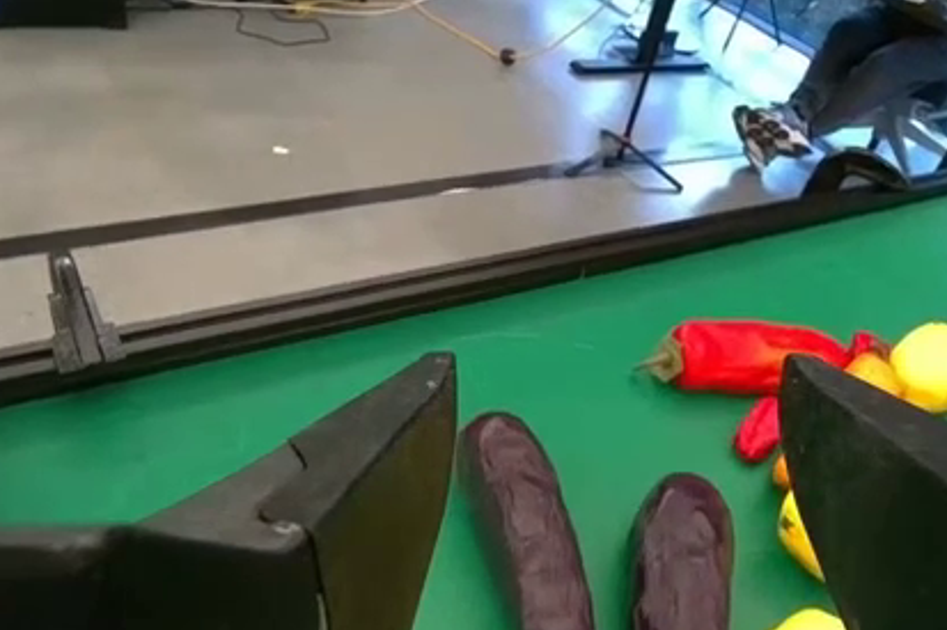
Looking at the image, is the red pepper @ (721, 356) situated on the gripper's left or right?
right
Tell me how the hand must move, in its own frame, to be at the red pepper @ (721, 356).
8.8 centimeters to the right, 12.5 centimeters down and 26.1 centimeters forward
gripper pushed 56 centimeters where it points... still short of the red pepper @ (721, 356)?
Nope
